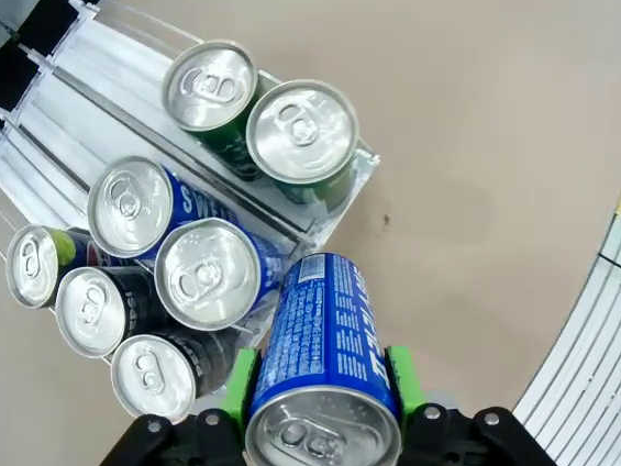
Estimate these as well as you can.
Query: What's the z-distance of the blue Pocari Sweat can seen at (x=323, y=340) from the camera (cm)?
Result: 12.6
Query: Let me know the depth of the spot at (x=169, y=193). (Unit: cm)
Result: 18.4
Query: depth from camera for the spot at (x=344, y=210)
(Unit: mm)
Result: 313
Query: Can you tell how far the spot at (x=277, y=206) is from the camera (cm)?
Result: 31.7
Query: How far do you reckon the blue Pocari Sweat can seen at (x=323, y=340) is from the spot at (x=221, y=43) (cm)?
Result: 15.8
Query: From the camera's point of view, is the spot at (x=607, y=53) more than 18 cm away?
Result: yes
